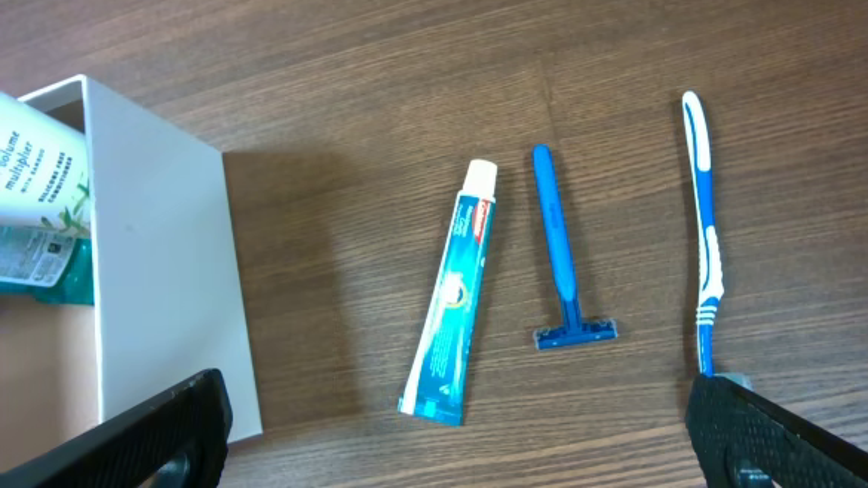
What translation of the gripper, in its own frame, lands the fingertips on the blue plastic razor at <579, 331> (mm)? right by 55 mm; down by 84 mm; forward by 130 mm
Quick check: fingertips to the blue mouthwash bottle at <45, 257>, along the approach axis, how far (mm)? approximately 161 mm
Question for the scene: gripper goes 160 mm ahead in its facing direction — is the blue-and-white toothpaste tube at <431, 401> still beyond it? no
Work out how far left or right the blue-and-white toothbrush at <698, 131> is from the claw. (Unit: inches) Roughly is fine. right by 5 in
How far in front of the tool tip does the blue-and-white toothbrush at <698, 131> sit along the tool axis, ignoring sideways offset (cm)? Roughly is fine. approximately 19 cm
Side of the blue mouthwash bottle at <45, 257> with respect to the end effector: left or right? left
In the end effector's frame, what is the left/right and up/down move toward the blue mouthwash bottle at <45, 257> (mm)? left by 240 mm; down by 59 mm
